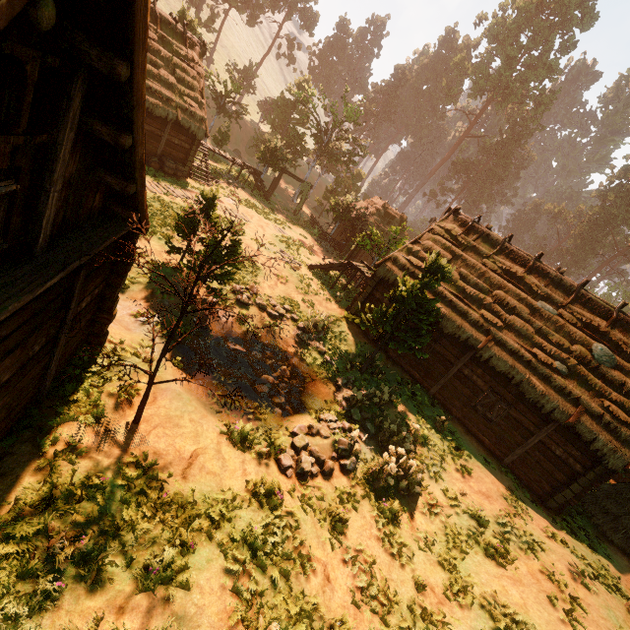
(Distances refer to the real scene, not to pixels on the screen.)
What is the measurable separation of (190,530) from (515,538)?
31.4 ft

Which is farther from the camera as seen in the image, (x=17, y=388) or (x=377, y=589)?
(x=377, y=589)

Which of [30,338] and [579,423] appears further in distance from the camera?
[579,423]

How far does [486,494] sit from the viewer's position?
11.2 metres

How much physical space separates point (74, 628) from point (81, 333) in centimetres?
534

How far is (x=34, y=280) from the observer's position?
395 centimetres

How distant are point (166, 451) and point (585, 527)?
15.7 meters

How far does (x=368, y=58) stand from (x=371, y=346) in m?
74.5

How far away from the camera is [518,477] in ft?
43.6

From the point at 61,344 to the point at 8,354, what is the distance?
1789mm

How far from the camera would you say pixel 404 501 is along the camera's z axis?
1001 centimetres

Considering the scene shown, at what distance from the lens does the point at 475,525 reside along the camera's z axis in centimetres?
961

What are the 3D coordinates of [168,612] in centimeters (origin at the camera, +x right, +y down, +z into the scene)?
(-221, 451, 477)

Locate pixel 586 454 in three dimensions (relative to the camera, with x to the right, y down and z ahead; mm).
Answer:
(10358, 5320, 12031)

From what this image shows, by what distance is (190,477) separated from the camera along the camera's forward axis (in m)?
7.04

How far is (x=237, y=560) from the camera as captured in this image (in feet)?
19.5

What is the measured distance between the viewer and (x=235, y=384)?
35.7 feet

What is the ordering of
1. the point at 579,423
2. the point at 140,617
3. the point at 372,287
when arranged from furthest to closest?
1. the point at 372,287
2. the point at 579,423
3. the point at 140,617

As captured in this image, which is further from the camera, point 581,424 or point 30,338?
point 581,424

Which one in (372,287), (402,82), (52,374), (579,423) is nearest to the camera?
(52,374)

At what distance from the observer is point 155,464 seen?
6.83m

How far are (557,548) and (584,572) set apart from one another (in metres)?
0.75

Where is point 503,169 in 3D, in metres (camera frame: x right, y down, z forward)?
(33.70, -25.96, 56.31)
